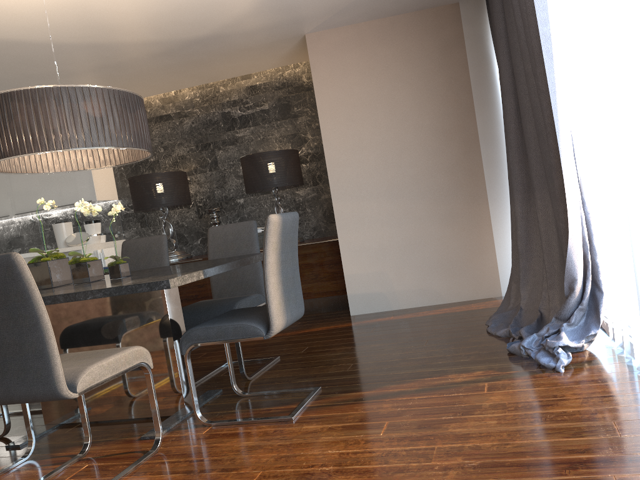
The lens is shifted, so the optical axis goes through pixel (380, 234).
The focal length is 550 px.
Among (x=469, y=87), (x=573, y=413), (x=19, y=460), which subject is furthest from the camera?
(x=469, y=87)

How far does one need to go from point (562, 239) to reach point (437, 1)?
2.52 meters

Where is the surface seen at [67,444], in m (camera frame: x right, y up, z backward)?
(-1.55, -1.04, -2.72)

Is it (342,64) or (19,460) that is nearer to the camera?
(19,460)

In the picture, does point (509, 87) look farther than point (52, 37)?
No

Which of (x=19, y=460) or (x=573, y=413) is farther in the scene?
(x=19, y=460)

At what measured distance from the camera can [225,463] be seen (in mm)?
2211

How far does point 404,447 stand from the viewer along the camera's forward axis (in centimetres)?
210

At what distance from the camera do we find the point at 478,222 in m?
4.69

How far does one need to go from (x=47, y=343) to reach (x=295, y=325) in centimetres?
295

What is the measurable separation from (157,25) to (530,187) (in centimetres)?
295

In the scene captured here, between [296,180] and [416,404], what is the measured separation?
11.1 ft

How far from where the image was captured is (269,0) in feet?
12.9

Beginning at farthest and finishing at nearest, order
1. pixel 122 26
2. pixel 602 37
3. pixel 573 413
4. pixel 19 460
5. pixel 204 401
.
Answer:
pixel 122 26
pixel 204 401
pixel 19 460
pixel 602 37
pixel 573 413

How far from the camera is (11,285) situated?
194cm

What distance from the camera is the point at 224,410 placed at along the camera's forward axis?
2855mm

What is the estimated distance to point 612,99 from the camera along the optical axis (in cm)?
238

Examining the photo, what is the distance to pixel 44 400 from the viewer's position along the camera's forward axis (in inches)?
80.0

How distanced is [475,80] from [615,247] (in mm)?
2447

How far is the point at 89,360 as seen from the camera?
2.22 meters

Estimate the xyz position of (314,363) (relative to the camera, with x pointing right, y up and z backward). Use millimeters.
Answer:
(-420, -821, -3504)

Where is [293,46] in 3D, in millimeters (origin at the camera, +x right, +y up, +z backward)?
(-801, 1734, -5070)

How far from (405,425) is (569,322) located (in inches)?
44.1
